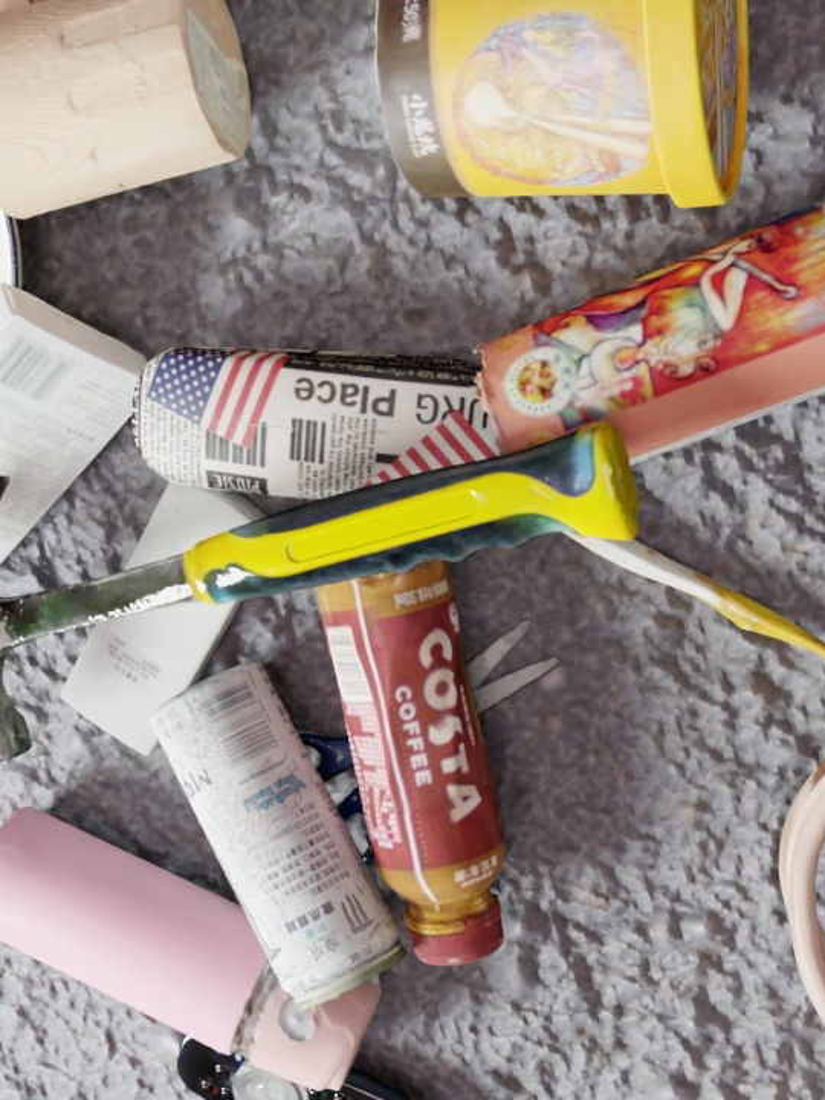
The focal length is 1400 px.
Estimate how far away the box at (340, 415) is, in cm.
61.0
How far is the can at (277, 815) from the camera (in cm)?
62.6
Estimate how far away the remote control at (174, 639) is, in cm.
66.4
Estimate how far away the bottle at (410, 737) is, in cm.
60.5
